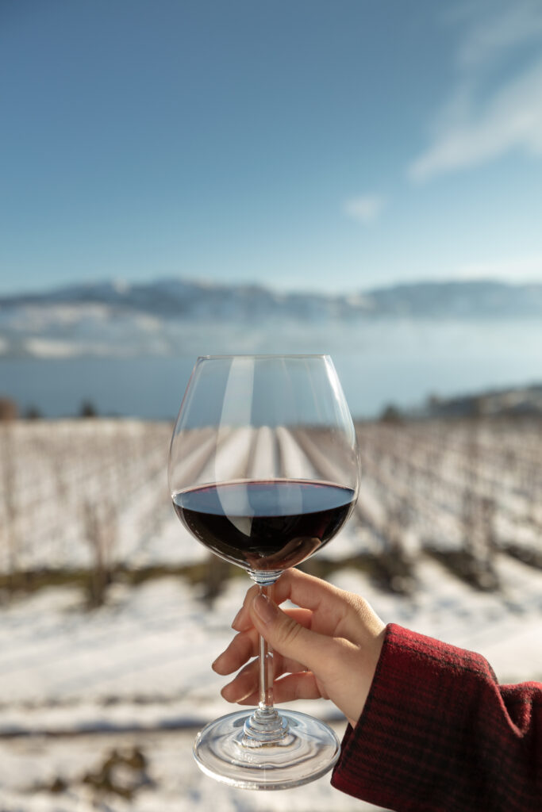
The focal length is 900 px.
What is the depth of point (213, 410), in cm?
43.8
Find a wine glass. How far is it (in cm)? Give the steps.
Pixel: (266, 523)
Edges: (263, 355), (266, 787)
Apparent size = sqrt((266 - 263)**2 + (787 - 355)**2) = 432 px
Actual size ~ 21.3 cm
Depth = focal length * actual size / apparent size = 900 * 21.3 / 432 = 44.4 cm
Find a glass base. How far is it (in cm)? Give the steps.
Pixel: (267, 757)
Edges: (194, 752), (340, 751)
Apparent size = sqrt((340 - 194)**2 + (752 - 751)**2) = 146 px
Actual size ~ 7.5 cm
Depth = focal length * actual size / apparent size = 900 * 7.5 / 146 = 46.2 cm
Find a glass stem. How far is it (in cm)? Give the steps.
Pixel: (266, 711)
Edges: (264, 745), (267, 580)
Apparent size = sqrt((267 - 264)**2 + (745 - 580)**2) = 165 px
Actual size ~ 8.7 cm
Depth = focal length * actual size / apparent size = 900 * 8.7 / 165 = 47.5 cm
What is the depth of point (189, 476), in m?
0.446
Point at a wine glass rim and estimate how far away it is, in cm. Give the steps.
Pixel: (267, 356)
Edges: (198, 356), (330, 356)
Apparent size = 330 - 198 = 132 px
Actual size ~ 6.5 cm
Depth = focal length * actual size / apparent size = 900 * 6.5 / 132 = 44.3 cm
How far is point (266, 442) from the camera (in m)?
0.435
